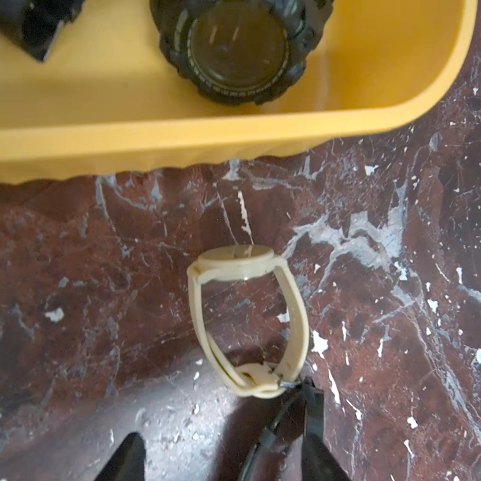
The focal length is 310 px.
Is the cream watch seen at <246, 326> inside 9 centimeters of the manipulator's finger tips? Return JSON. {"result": true}
